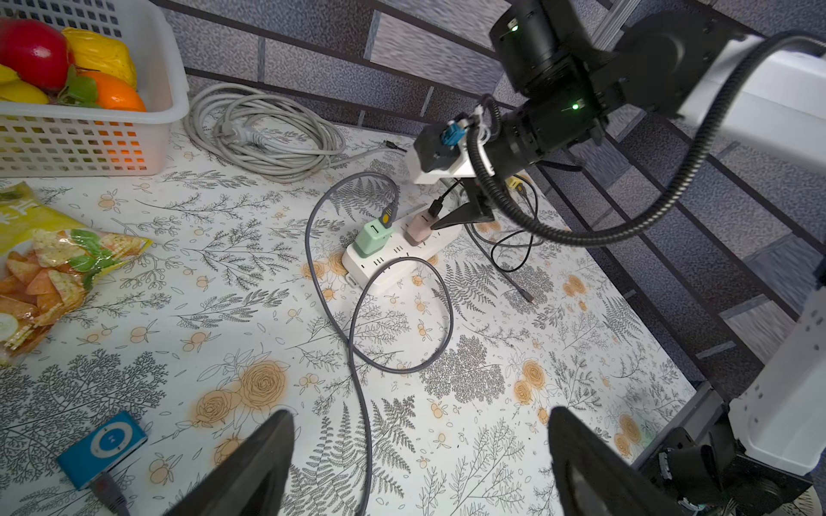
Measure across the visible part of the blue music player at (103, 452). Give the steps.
Actual span ≈ 2.9 cm
Endpoints: (90, 434), (114, 465)
Apparent span = √((114 − 90)² + (465 − 434)²) = 39 px
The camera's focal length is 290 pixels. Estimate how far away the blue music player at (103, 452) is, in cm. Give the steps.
Depth = focal length × actual span / apparent span = 290 × 2.9 / 39 = 21.6 cm
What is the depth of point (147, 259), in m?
0.311
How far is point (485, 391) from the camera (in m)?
0.388
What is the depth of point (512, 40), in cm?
25.7
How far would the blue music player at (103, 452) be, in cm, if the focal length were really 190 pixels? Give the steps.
Depth = focal length × actual span / apparent span = 190 × 2.9 / 39 = 14.1 cm
